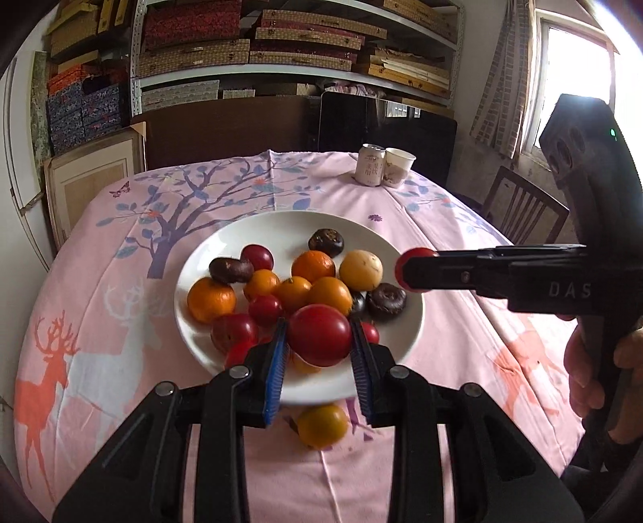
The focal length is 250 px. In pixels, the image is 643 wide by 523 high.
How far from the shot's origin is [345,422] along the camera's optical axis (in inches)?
5.94

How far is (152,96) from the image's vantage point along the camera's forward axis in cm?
77.8

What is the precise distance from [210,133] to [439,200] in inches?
40.77

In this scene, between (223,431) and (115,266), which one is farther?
(115,266)

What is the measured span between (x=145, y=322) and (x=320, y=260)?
0.203 meters

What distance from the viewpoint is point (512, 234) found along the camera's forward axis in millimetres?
771

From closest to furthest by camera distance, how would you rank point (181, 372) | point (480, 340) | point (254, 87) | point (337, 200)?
point (181, 372) → point (480, 340) → point (337, 200) → point (254, 87)

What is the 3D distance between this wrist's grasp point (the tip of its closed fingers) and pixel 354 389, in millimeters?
75

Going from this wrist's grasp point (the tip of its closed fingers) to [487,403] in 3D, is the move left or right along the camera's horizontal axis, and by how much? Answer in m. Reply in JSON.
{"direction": "right", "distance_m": 0.053}

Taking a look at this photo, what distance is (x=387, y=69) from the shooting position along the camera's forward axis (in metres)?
1.008

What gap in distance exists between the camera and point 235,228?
1.000ft

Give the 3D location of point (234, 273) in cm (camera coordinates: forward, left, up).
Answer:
(20.4, 7.2, -0.7)

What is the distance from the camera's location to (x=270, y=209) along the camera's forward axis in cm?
41.6

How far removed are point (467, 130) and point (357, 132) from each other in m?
0.851

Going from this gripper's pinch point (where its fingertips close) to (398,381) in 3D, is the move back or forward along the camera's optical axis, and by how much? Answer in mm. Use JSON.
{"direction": "back", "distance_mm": 58}

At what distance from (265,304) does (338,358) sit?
118 millimetres

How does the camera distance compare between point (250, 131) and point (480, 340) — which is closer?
point (480, 340)

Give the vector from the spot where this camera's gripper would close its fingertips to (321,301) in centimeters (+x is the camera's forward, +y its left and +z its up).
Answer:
(7.1, -0.3, 0.5)

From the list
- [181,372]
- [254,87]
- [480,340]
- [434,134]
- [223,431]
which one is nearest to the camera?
[223,431]

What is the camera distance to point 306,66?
95.1 cm

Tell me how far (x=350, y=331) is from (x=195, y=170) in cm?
57.8

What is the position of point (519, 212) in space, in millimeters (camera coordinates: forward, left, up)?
(728, -805, 209)

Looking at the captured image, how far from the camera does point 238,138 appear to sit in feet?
3.428

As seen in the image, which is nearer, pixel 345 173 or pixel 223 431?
pixel 223 431

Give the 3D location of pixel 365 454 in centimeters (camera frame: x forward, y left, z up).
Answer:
(15.3, -3.8, -15.1)

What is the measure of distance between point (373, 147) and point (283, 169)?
0.723 feet

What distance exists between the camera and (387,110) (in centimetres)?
112.4
